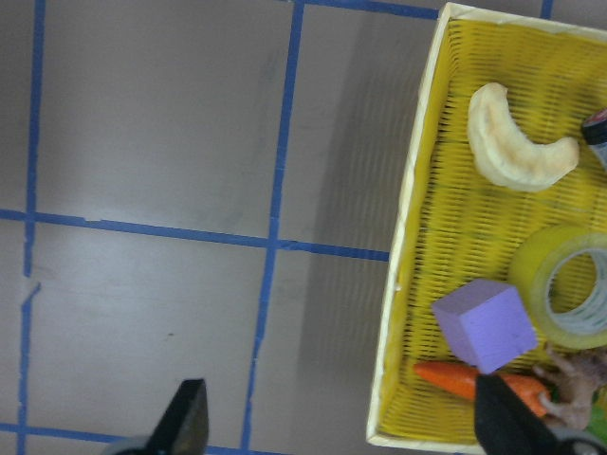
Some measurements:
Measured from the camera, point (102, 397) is 475 millimeters away.
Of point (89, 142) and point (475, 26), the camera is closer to point (475, 26).
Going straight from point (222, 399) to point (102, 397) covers 130 millimeters.
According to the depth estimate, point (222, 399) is 477 millimeters from the camera.
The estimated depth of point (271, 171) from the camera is 440 millimeters.
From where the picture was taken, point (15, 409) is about 476 millimeters away.
